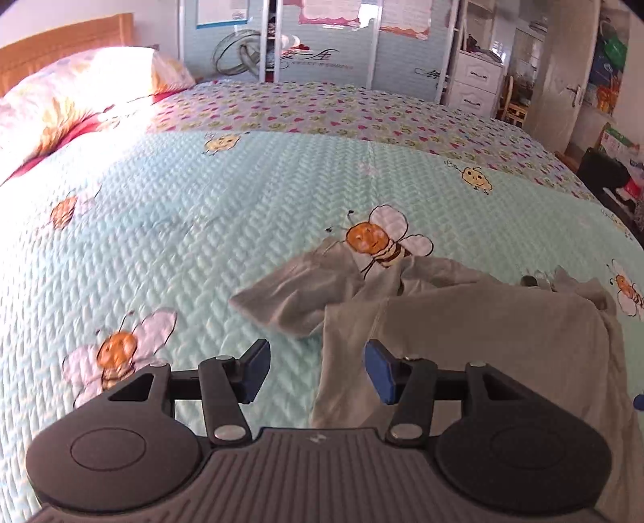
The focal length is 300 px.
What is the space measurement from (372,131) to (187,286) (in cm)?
66.1

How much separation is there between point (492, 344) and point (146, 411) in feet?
1.000

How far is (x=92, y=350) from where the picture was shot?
248mm

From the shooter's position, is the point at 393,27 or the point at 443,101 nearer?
the point at 393,27

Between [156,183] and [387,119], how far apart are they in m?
0.718

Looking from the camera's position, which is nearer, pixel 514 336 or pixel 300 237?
pixel 514 336

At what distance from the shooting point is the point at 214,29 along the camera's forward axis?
62.85 inches

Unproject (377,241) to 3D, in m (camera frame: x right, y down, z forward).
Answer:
(0.081, -0.042, 0.398)

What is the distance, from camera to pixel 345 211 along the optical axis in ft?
1.457

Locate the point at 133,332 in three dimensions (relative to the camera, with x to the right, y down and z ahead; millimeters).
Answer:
(-195, 64, 271)

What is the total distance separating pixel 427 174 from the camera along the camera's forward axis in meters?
0.566

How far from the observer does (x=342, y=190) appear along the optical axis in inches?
19.24

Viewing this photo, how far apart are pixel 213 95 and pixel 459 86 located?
1.780 meters

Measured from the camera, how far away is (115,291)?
0.308 metres

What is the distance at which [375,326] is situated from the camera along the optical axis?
0.263 metres

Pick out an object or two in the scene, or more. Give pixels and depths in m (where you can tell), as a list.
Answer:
- sunlit floral pillow (77, 93)
- grey-brown soft cotton T-shirt (483, 334): 0.271 m

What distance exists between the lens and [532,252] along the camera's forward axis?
413 millimetres
